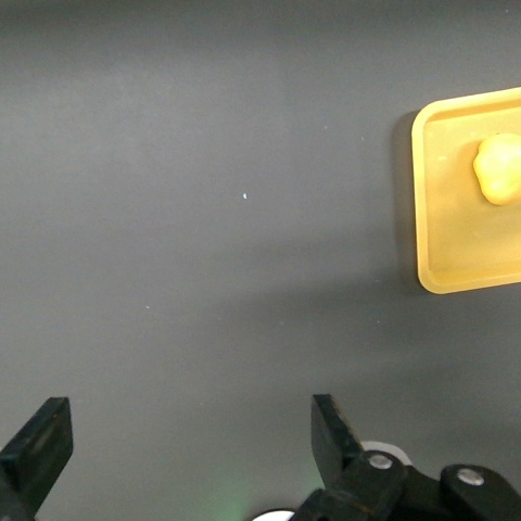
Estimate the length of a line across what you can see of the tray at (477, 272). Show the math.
Actual size ≈ 26.5 cm
Edge pixels: (486, 93), (494, 285)
Size in pixels = √((494 − 486)² + (285 − 93)²) = 192 px
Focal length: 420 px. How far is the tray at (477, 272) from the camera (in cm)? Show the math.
Distance from the camera = focal length × actual size ÷ size in pixels = 420 × 26.5 ÷ 192 = 58.0 cm
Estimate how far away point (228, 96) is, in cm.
56.1
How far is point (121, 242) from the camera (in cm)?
60.8
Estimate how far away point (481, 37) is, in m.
0.54
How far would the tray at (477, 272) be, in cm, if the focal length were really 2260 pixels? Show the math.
Distance from the camera = focal length × actual size ÷ size in pixels = 2260 × 26.5 ÷ 192 = 311.9 cm
